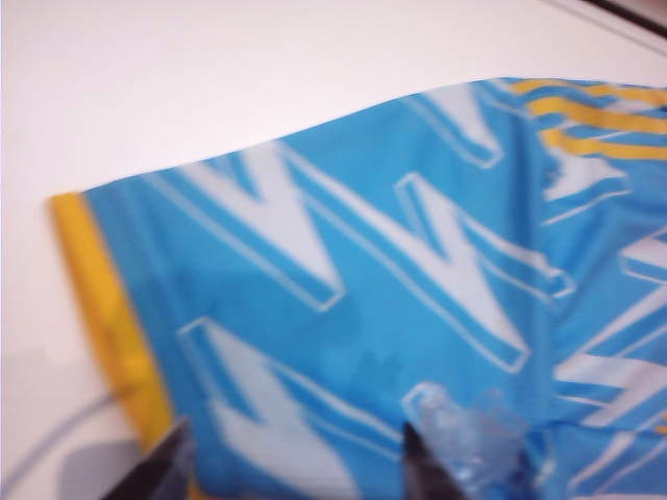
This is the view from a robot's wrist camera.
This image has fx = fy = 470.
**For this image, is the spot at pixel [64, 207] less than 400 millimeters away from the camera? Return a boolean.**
true

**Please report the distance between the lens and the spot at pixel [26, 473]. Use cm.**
It's roughly 14.5 centimeters from the lens.

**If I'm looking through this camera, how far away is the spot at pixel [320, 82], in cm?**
Estimated at 22.8 centimeters.

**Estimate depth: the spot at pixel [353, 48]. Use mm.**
It's about 244 millimeters away.

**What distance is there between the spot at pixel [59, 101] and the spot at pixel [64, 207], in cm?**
Approximately 4.4 centimeters.

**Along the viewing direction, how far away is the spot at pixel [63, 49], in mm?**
I'd estimate 187 millimeters.

